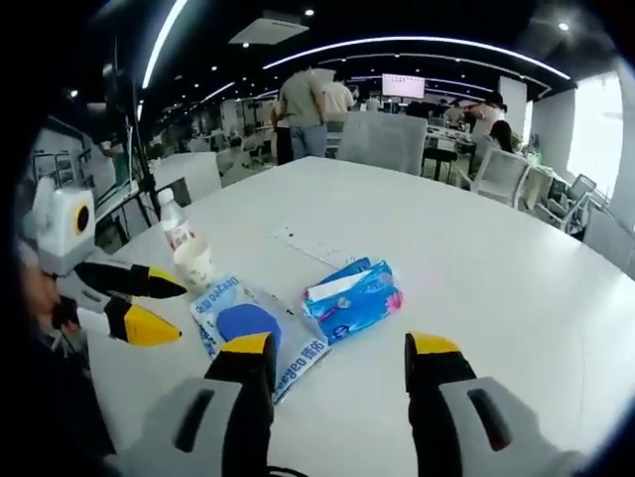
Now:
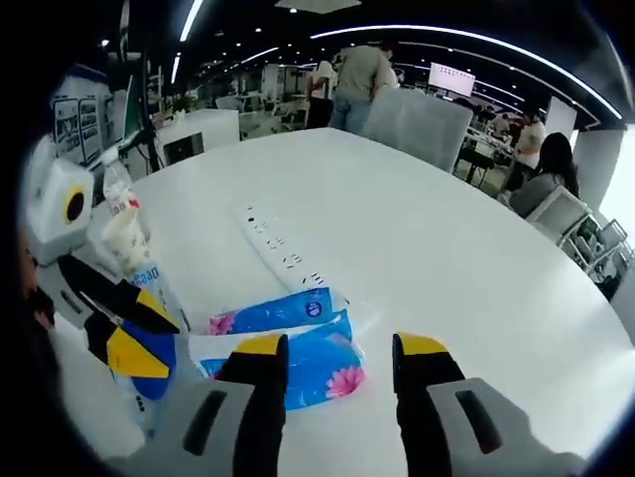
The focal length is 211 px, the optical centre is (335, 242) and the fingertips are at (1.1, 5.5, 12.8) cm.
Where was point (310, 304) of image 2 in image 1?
[359, 267]
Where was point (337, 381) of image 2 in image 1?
[389, 302]
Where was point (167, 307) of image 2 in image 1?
[257, 298]
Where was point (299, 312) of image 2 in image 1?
[355, 271]
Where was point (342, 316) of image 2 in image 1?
[383, 263]
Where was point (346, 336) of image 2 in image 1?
[388, 272]
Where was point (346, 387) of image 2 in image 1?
[395, 304]
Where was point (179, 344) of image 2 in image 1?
[281, 317]
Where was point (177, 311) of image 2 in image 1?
[269, 298]
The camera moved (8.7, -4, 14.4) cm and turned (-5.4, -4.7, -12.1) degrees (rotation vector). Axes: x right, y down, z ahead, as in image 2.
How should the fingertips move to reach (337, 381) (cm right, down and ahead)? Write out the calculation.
Same point in image 1: (389, 302)
Lens distortion: too large to triangulate
Estimated depth ≈ 14.9 cm
Right of the camera ≈ 0.2 cm
Down from the camera ≈ 11.6 cm
Offset = (right, down, depth) - fingertips = (0.2, 11.6, 14.9) - (1.1, 5.5, 12.8) = (-0.9, 6.1, 2.1) cm
If I closed now, would that point be between the fingertips? no
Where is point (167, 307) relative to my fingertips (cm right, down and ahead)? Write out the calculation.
Same point in image 1: (257, 298)
Lens distortion: too large to triangulate
Estimated depth ≈ 17.6 cm
Right of the camera ≈ -19.5 cm
Down from the camera ≈ 7.5 cm
Offset = (right, down, depth) - fingertips = (-19.5, 7.5, 17.6) - (1.1, 5.5, 12.8) = (-20.6, 2.0, 4.8) cm
If I closed now, would that point be between the fingertips? no
